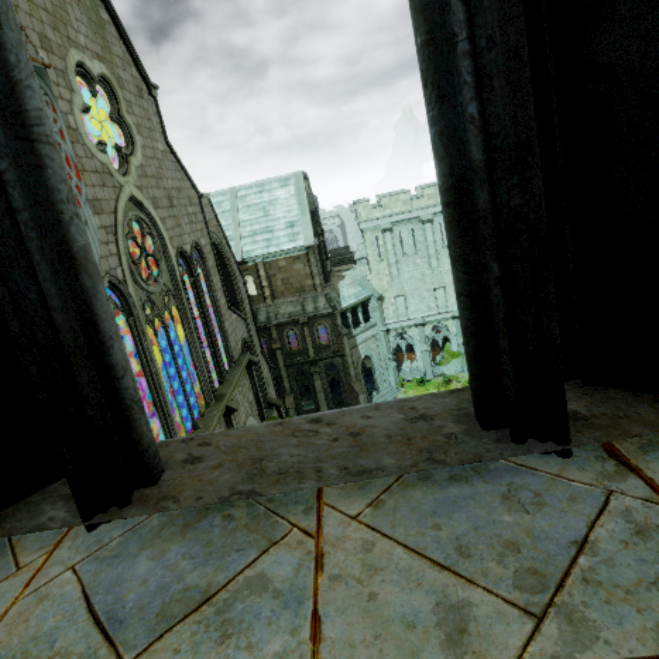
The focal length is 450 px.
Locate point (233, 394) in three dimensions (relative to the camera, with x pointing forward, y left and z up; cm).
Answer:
(2256, 484, -317)

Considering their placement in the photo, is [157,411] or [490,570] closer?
[490,570]

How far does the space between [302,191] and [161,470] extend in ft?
121

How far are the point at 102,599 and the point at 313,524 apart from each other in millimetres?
824

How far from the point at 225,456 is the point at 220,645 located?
100 cm

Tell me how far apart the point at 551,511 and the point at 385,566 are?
616 millimetres

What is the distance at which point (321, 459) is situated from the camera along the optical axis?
2174 millimetres

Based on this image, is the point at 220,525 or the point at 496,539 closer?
the point at 496,539

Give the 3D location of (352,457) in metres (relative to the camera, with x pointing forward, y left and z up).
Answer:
(2.14, -0.10, -0.58)

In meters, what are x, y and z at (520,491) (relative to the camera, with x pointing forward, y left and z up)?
(1.82, -0.71, -0.61)

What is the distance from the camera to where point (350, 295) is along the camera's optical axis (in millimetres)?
37843

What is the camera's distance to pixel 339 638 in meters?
1.40

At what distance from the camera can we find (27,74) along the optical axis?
172cm

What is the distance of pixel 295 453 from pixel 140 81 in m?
21.1

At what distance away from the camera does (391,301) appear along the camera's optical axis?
131 ft

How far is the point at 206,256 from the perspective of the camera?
23.1 metres

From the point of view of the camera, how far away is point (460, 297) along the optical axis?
1.97 m

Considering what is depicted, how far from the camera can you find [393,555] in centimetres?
164

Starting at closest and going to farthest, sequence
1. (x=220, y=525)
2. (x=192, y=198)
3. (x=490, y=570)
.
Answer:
(x=490, y=570)
(x=220, y=525)
(x=192, y=198)

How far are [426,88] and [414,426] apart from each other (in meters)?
1.52

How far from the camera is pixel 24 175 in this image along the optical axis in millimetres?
1764

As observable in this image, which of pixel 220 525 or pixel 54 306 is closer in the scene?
pixel 54 306

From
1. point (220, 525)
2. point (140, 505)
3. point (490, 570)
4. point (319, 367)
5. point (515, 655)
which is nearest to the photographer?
point (515, 655)
